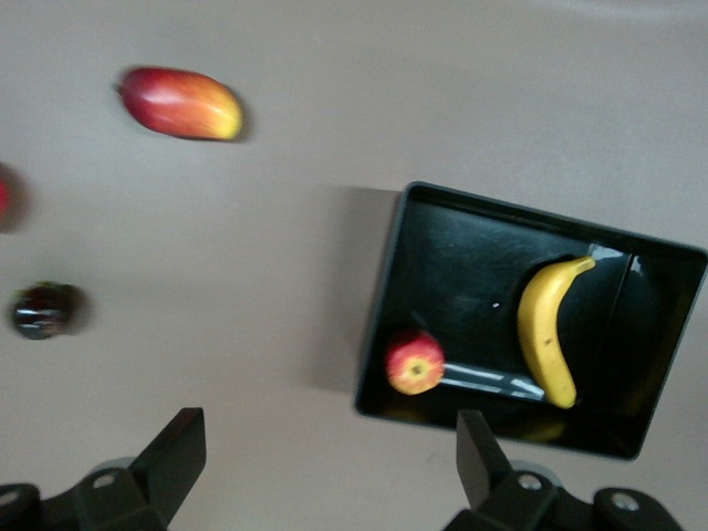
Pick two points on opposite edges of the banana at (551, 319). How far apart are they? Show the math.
True size ≈ 15.5 cm
Opposite edges: (542, 388), (559, 262)
Size in the image = √((559 - 542)² + (388 - 262)²) = 127 px
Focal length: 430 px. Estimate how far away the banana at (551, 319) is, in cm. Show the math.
Distance = focal length × true size / size in the image = 430 × 15.5 / 127 = 52.5 cm
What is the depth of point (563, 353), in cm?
54.2
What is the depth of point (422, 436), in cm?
55.6
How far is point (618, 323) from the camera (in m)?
0.527
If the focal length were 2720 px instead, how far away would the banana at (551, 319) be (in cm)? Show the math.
Distance = focal length × true size / size in the image = 2720 × 15.5 / 127 = 332.0 cm
